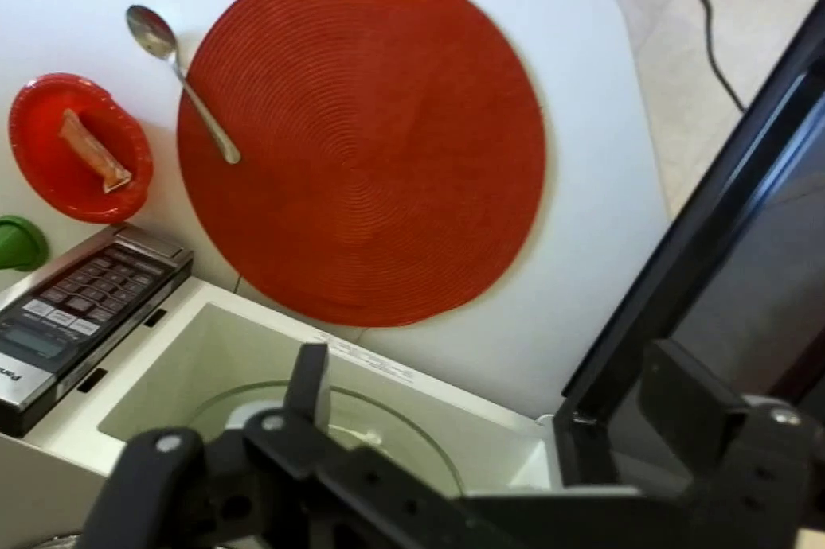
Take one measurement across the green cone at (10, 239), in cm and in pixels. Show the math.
Actual span ~ 6.4 cm
Edges: (10, 269), (11, 215)
Span in pixels = sqrt((11 - 10)**2 + (269 - 215)**2) = 54 px
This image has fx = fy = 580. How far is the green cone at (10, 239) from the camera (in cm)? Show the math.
Distance = focal length * actual span / span in pixels = 580 * 6.4 / 54 = 68.7 cm
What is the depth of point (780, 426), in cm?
11.2
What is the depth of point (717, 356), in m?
0.45
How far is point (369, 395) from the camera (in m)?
0.64
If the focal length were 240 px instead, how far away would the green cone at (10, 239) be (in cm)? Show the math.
Distance = focal length * actual span / span in pixels = 240 * 6.4 / 54 = 28.4 cm
